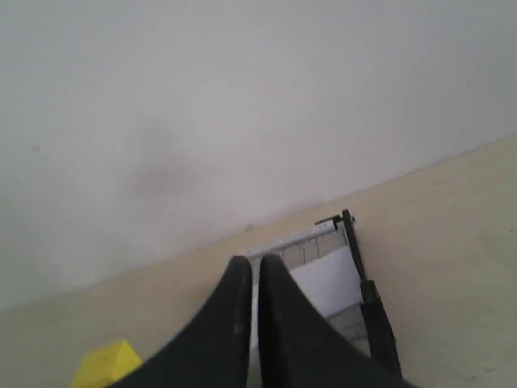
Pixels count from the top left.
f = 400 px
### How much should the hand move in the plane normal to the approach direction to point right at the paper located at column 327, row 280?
right by 8.9 centimeters / down by 21.3 centimeters

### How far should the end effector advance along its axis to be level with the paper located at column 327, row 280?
30.7 centimeters

